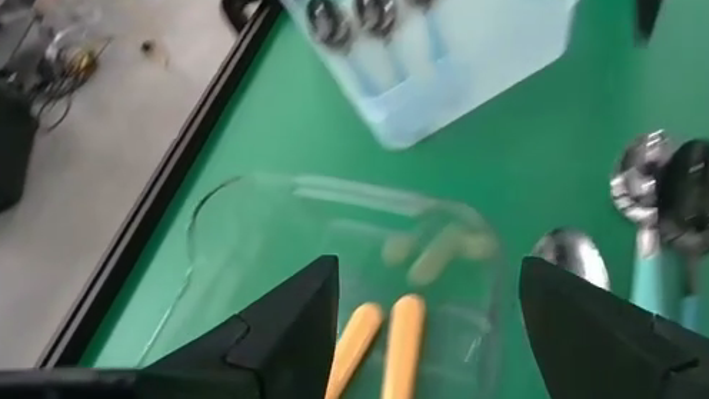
<question>For the TCP to reach the light blue handle @ (691, 302), what translation is needed in the TCP frame? (in centimetres)</question>
<answer>15.0 cm right / 8.1 cm down / 11.3 cm forward</answer>
<question>How much more forward travel do the fingers need to be level with the shiny metal-bowled spoon @ (633, 182)? (in centimetres)</question>
<answer>roughly 16.8 cm</answer>
<question>How far left or right of the fingertips is the shiny metal-bowled spoon @ (633, 182)? (in centimetres)</question>
<answer>13.7 cm right</answer>
